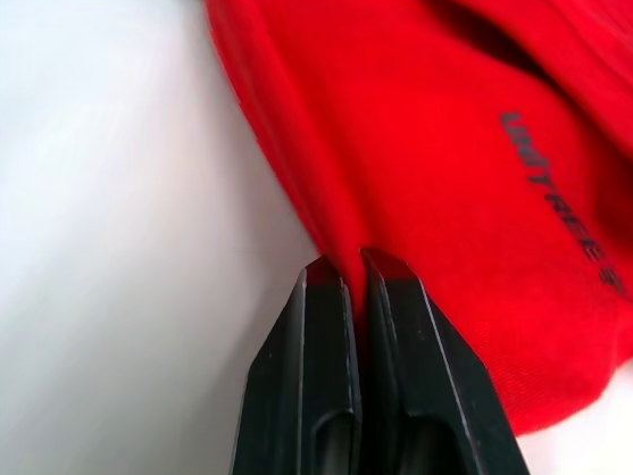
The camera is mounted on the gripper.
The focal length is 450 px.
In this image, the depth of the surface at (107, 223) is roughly ten centimetres.
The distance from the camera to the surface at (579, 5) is seventeen centimetres.
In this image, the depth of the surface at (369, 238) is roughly ten centimetres.
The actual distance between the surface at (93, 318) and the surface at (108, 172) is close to four centimetres.
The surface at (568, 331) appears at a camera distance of ten centimetres.
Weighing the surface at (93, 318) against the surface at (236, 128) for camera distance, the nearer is the surface at (93, 318).
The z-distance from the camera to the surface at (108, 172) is eleven centimetres.
